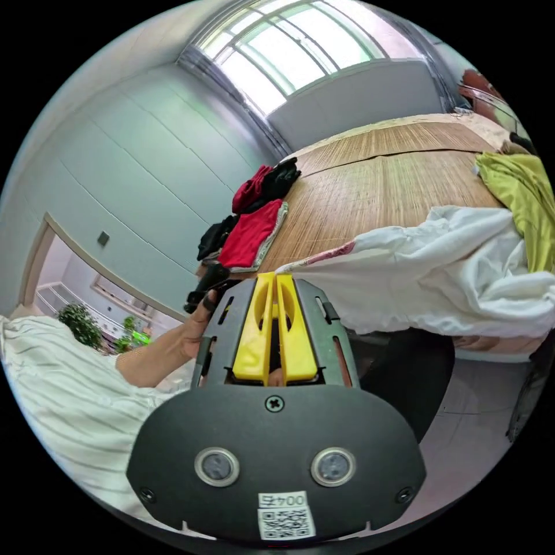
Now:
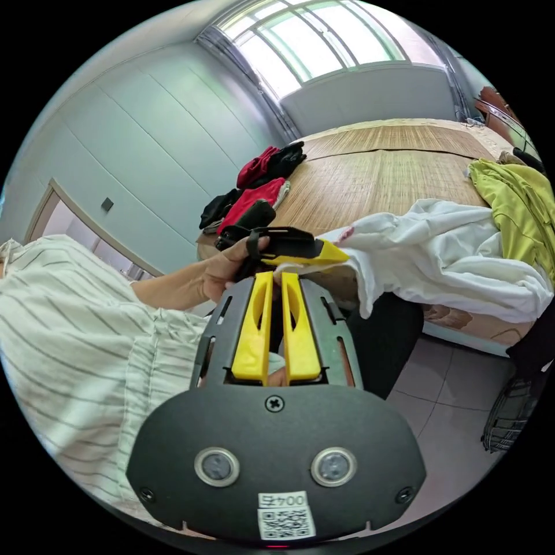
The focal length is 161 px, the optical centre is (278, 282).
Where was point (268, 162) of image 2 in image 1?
[262, 183]
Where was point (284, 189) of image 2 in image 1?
[282, 212]
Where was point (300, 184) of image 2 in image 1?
[299, 204]
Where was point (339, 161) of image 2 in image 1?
[337, 173]
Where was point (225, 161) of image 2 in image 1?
[218, 185]
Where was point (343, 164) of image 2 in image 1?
[342, 177]
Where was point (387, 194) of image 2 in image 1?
[398, 208]
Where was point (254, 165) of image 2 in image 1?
[248, 188]
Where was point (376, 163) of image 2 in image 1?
[378, 172]
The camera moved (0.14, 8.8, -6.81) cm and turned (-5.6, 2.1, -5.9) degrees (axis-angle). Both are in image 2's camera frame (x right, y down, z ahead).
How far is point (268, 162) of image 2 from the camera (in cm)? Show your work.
Same point in image 1: (262, 183)
Lens distortion: too large to triangulate
Depth ≈ 102.6 cm
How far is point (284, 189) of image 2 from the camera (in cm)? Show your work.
Same point in image 1: (282, 212)
Lens distortion: too large to triangulate
Depth ≈ 85.2 cm
